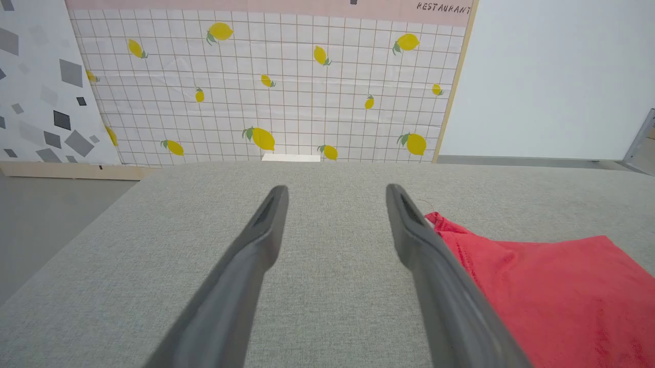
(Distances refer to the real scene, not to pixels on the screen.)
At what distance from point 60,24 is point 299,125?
81.4cm

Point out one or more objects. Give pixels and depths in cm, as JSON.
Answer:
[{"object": "white wall", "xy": [553, 77], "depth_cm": 102.6}]

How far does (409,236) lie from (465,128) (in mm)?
1234

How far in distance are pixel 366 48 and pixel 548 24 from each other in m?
0.781

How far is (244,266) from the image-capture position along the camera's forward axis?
7.0 cm

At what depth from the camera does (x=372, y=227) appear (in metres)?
0.293

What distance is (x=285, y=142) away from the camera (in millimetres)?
957

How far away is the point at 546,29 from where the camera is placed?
938 millimetres

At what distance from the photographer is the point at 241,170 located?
16.73 inches

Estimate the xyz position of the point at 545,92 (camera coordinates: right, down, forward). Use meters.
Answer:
(0.970, -0.362, 1.056)

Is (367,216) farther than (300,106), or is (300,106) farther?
(300,106)

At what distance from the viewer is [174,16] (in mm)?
738

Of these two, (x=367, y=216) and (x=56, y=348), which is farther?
(x=367, y=216)

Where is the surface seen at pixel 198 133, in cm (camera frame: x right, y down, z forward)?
(-47.3, -15.3, 92.9)

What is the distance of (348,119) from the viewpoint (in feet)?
3.000

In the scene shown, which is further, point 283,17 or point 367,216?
point 283,17

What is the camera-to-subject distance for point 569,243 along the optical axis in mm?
250

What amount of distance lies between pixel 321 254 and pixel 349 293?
0.165ft
